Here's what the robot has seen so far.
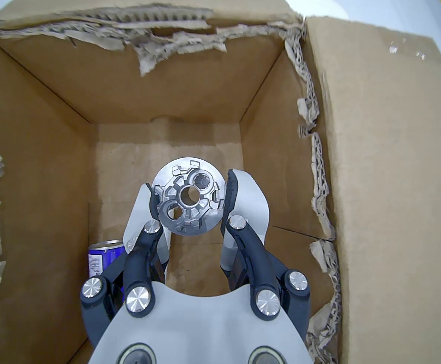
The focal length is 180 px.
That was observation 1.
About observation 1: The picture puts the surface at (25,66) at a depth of 4.8 inches.
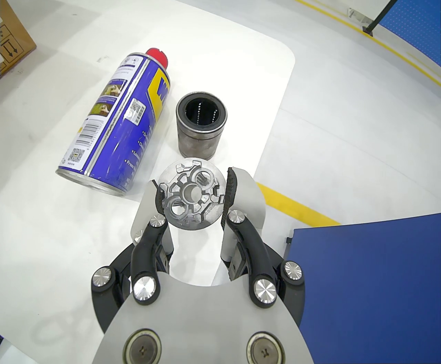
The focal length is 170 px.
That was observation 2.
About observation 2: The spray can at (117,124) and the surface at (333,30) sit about 97.8 inches from each other.
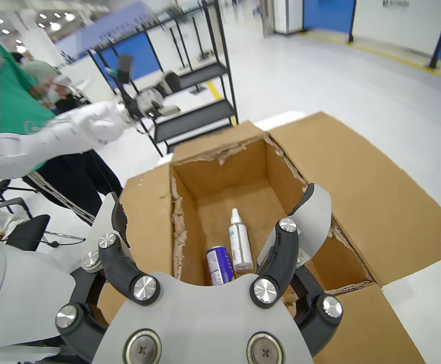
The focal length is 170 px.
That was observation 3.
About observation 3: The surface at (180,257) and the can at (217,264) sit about 4.1 inches from each other.
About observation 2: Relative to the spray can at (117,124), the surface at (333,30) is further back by 54.6 inches.
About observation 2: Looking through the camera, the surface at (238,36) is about 12.4 inches away.
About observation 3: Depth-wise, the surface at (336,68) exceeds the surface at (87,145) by 58.4 inches.
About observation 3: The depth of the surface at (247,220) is 15.9 inches.
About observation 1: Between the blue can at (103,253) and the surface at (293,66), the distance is 9.7 inches.
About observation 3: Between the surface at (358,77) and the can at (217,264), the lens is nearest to the can at (217,264).
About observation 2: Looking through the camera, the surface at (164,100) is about 8.3 inches away.
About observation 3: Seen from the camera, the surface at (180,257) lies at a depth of 9.8 inches.
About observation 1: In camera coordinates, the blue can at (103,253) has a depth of 7.2 inches.
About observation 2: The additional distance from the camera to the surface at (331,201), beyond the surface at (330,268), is 18.2 inches.
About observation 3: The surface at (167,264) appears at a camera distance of 9.1 inches.
